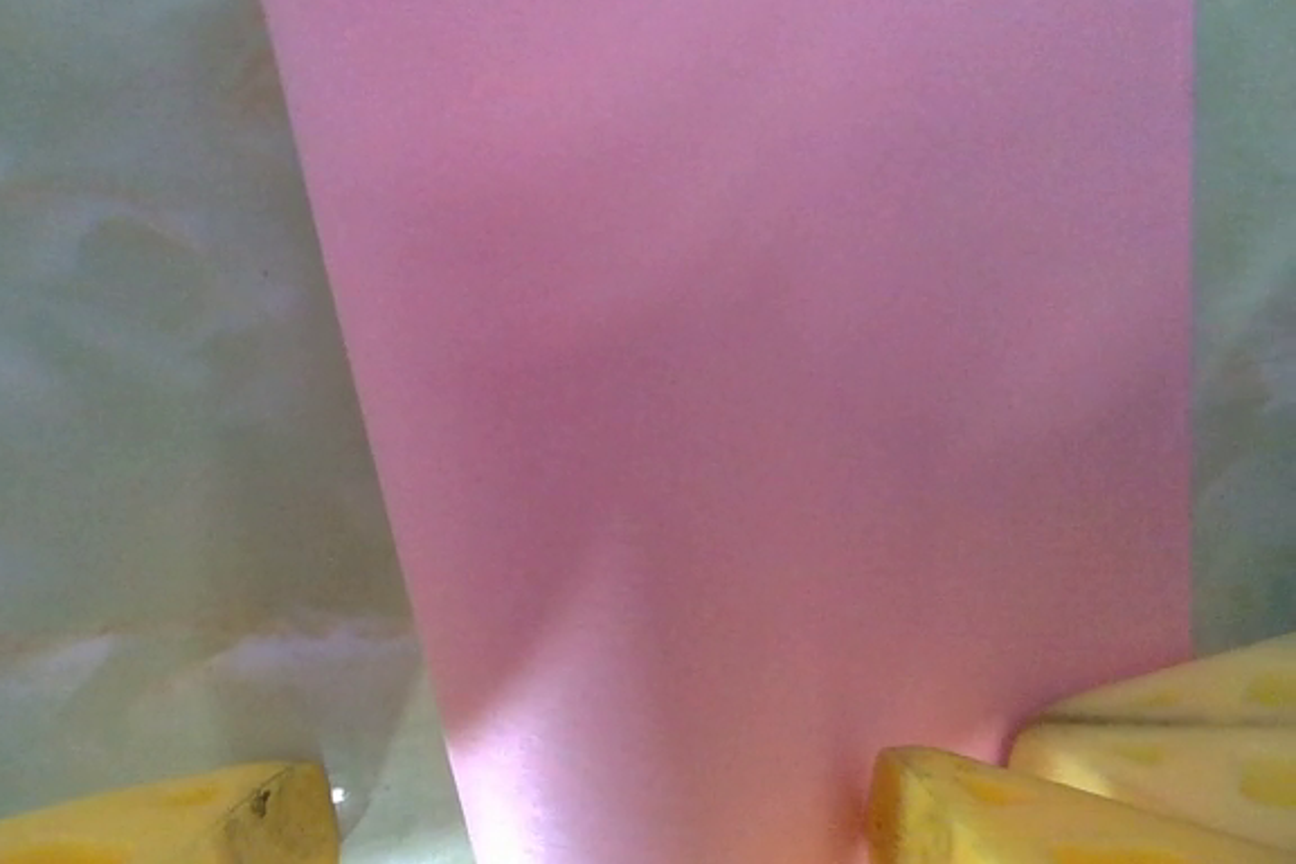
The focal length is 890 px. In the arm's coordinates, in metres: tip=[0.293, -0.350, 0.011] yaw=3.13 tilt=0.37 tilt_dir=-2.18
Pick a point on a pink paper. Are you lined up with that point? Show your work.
Pink paper: pixel (752, 244)
Going straight down, the gripper lands at: (586, 734)
Error right in the image ~ 0.015 m
Error up in the image ~ 0.051 m
Image right, in the arm's axes = (cos(yaw), sin(yaw)) = (cos(3.13), sin(3.13)) = (-1.000, 0.012)
Image up, in the arm's axes = (-sin(yaw), cos(yaw)) = (-0.012, -1.000)
Move = error right * image right + error up * image up = 0.015 * (-1.000, 0.012) + 0.051 * (-0.012, -1.000) = (-0.016, -0.051) m
Target = tip + move = (0.293, -0.350) + (-0.016, -0.051) = (0.277, -0.401) m
Length of the move = sqrt((-0.016)**2 + (-0.051)**2) = 0.053 m
Lined up (within 0.02 m)? 0.053 >= 0.02, so no
